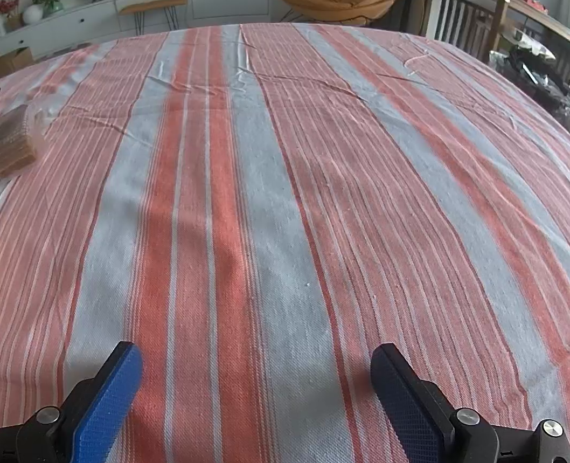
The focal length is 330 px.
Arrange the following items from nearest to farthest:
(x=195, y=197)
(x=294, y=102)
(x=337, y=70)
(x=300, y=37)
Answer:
(x=195, y=197) → (x=294, y=102) → (x=337, y=70) → (x=300, y=37)

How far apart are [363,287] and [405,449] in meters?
0.07

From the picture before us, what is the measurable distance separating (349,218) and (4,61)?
9.620ft

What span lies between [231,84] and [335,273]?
20.2cm

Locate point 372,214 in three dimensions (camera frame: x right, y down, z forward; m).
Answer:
(0.045, -0.009, 0.167)

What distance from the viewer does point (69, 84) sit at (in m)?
0.29

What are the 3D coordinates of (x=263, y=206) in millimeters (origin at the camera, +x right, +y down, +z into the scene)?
(-10, -12, 166)

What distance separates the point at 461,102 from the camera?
11.48 inches

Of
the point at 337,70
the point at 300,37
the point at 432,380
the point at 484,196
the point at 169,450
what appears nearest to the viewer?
the point at 169,450

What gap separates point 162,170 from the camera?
0.603 ft

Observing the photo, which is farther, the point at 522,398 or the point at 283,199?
the point at 283,199

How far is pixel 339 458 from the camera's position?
0.294ft

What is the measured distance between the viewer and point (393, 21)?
1.97 meters

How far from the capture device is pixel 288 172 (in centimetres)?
18.5

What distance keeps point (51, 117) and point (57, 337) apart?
0.23m

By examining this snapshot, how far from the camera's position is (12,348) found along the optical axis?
0.10m

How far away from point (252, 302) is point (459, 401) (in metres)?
0.09

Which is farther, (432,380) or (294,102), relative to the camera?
(294,102)

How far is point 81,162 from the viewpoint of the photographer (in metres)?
0.19

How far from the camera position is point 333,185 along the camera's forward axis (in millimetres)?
179

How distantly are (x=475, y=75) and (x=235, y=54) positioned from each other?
1.054 feet

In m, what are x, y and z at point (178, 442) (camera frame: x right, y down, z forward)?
(-0.034, 0.069, 0.089)

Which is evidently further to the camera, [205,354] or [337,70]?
[337,70]
